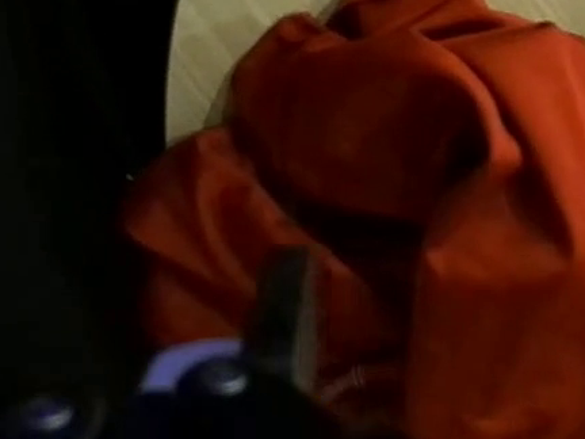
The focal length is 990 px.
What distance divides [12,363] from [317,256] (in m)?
0.24

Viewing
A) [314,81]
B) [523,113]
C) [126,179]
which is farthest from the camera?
[126,179]

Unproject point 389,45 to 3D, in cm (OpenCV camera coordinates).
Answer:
(5.9, -10.5, 59.2)

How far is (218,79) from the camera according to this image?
713 mm

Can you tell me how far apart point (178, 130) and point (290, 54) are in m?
0.12

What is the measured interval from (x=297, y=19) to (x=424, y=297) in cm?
21.3

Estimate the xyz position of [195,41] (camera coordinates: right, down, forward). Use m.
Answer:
(-0.066, -0.125, 0.697)

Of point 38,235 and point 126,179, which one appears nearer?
point 38,235

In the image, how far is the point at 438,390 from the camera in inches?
25.41

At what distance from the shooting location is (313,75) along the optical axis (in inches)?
24.99

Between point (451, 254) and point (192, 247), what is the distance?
196mm

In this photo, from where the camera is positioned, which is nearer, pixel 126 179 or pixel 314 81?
pixel 314 81

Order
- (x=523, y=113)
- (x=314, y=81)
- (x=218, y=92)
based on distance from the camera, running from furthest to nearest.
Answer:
(x=218, y=92), (x=314, y=81), (x=523, y=113)

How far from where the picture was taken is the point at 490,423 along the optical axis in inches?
25.89

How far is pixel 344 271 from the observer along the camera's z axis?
2.173 ft

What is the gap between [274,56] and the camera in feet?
2.20

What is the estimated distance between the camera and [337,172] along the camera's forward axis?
655mm

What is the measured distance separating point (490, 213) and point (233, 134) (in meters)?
0.21

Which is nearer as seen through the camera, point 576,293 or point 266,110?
point 576,293

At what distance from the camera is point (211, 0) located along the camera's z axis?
68.3cm

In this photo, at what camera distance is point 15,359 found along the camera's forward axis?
0.74m

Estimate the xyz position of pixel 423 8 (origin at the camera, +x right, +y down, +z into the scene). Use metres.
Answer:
(0.085, -0.137, 0.634)

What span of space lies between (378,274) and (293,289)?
0.54 m
